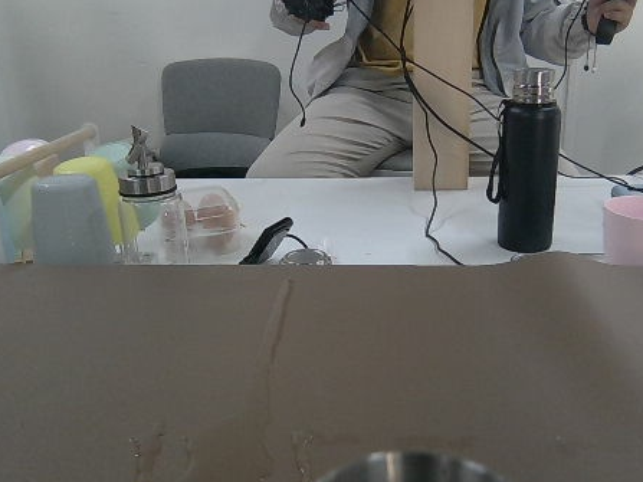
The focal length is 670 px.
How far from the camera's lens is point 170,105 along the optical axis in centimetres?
232.7

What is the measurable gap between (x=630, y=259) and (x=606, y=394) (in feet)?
0.910

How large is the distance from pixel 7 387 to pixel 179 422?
4.58 inches

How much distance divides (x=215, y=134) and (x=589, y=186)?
145.5 cm

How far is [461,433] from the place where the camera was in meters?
0.337

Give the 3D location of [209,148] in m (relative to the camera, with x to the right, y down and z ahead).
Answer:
(-0.376, -0.310, 2.277)

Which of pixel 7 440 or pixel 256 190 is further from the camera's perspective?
pixel 256 190

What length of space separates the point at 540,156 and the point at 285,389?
53.9cm

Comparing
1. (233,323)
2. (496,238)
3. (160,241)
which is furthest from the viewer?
(496,238)

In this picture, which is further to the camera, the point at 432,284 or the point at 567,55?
the point at 567,55

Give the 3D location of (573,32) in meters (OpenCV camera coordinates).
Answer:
(0.512, -0.425, 1.336)

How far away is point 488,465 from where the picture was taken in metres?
0.313

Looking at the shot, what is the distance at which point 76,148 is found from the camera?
0.769 m

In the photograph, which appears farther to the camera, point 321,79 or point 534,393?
point 321,79

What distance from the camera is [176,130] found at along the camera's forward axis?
2.341 metres

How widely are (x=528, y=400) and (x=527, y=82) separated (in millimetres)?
533

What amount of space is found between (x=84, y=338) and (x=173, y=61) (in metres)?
2.068

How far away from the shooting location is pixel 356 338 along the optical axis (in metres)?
0.438

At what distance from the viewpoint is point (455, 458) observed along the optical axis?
0.320m

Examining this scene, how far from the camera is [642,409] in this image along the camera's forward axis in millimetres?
347

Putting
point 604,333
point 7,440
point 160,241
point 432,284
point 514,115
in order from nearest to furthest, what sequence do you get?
point 7,440 → point 604,333 → point 432,284 → point 160,241 → point 514,115

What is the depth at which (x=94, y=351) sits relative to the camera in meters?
0.439

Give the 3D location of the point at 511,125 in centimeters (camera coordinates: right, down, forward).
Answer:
(23.2, -14.1, 80.6)
